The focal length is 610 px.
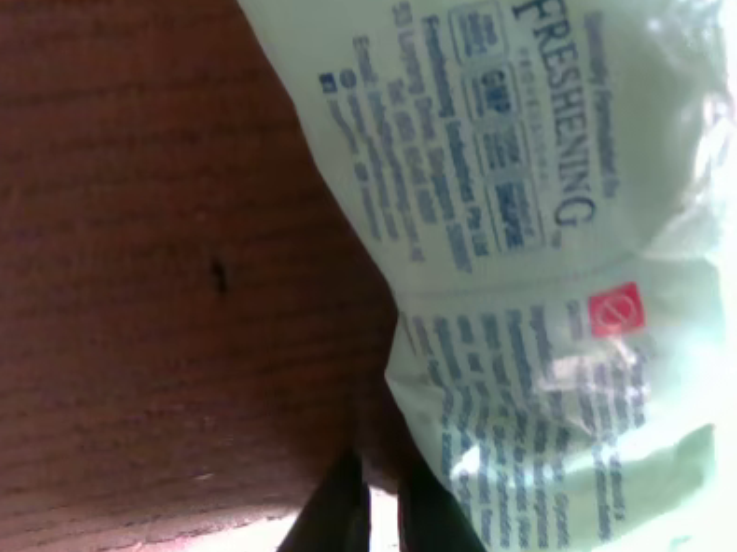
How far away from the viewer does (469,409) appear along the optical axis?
0.08 m

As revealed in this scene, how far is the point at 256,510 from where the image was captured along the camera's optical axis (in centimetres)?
9.4

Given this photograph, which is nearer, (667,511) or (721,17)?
(721,17)

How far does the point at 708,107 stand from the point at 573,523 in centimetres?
6.0

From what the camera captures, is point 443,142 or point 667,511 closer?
point 443,142

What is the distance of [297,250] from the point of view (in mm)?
83

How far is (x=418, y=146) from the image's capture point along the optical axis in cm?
6.8

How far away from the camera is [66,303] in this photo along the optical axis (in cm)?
7.9

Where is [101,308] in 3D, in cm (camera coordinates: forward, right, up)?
(8.0, -3.5, -0.4)

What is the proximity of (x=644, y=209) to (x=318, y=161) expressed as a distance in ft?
0.13

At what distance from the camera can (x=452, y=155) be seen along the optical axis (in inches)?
2.70

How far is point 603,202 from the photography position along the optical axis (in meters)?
0.07

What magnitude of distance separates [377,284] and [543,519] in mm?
42

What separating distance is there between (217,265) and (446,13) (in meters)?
0.04

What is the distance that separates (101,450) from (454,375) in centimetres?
5.1

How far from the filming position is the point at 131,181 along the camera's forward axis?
0.08 meters

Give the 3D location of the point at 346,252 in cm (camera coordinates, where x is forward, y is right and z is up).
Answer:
(8.5, -0.3, 0.3)

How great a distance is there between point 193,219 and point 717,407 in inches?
3.10

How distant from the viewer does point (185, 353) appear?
84mm

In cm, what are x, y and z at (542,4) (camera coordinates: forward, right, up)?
(6.2, 1.8, 2.8)
